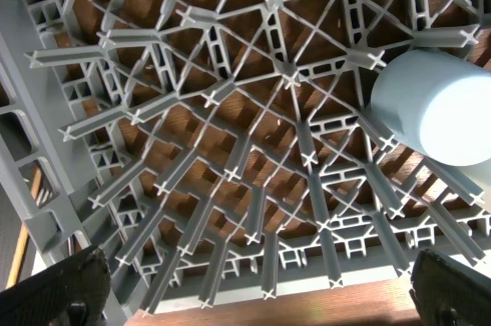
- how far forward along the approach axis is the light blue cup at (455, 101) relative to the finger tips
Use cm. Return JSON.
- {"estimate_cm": 10.4}
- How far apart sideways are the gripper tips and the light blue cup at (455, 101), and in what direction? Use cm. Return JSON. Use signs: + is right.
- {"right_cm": 10.8}
